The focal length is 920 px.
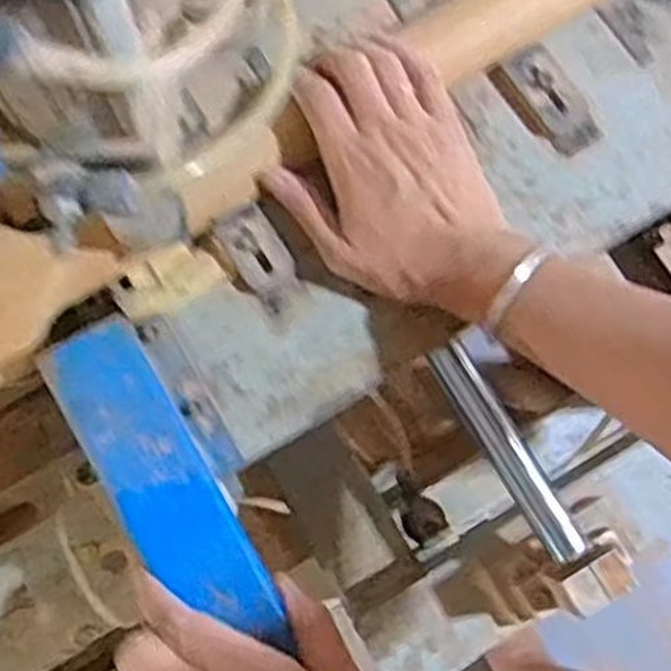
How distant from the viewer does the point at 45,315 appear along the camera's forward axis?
19.76 inches

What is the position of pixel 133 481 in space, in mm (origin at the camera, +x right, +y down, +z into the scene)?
(-103, 73, 467)

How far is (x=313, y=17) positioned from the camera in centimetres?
56.6

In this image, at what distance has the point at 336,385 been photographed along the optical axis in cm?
53.6

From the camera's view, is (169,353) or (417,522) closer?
(169,353)

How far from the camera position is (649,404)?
17.33 inches

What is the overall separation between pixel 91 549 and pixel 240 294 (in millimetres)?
168

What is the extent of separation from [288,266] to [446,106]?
12.8cm

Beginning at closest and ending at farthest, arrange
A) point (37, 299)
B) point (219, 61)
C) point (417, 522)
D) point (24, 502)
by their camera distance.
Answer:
point (37, 299)
point (219, 61)
point (24, 502)
point (417, 522)

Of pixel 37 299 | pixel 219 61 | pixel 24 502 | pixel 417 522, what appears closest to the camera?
pixel 37 299

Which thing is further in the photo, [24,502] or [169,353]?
[24,502]

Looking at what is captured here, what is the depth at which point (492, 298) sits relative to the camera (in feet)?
1.617

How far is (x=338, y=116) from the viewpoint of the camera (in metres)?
0.510

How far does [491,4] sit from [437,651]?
40.9 cm

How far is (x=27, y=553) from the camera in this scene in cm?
54.0

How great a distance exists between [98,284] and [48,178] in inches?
6.96

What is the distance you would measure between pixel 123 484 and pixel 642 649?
1077 mm

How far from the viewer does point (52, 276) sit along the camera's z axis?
1.658 feet

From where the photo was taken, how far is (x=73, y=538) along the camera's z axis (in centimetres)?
53.2

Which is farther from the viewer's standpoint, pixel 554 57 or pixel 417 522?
pixel 417 522

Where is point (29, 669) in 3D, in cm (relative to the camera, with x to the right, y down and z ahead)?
(-17.7, 19.2, 53.5)

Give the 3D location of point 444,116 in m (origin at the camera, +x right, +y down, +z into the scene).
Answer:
(0.061, -0.124, 0.520)

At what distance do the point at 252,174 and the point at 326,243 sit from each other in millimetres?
62
